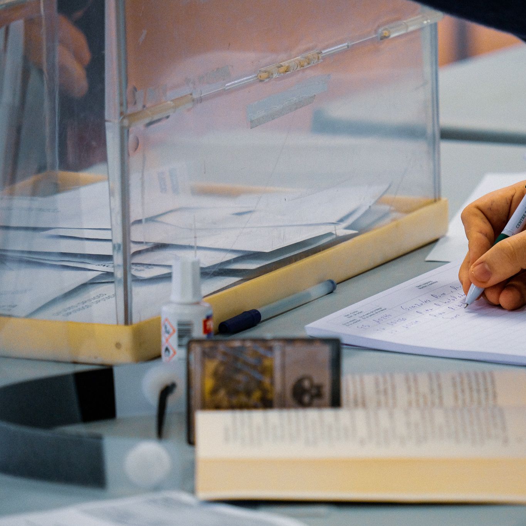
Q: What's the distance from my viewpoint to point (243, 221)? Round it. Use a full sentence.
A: The distance between the lens and point (243, 221) is 82 cm.
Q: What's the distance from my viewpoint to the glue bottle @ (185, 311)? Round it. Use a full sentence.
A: The distance between the lens and the glue bottle @ (185, 311) is 70 cm.
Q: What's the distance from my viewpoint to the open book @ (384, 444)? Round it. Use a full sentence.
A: The distance between the lens and the open book @ (384, 444) is 60 cm.
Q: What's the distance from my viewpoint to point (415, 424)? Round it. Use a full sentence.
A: The distance between the lens and point (415, 424) is 61 cm.
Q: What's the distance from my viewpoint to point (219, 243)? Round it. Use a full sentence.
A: The distance between the lens and point (219, 243) is 81 cm.
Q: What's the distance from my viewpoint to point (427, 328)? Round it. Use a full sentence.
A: The distance between the lens and point (427, 328) is 79 cm.
